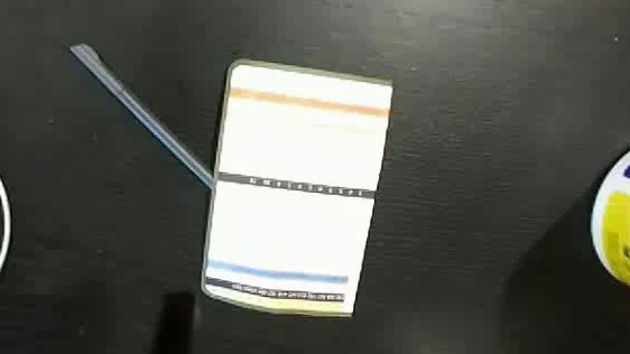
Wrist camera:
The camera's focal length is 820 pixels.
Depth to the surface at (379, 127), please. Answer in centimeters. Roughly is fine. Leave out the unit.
51
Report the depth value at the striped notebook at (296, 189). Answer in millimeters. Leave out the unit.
502
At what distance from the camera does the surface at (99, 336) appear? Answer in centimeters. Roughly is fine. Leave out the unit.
51
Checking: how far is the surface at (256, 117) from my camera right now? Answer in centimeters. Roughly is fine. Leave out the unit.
49
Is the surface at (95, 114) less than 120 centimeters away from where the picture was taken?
yes
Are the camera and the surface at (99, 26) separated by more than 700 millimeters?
no
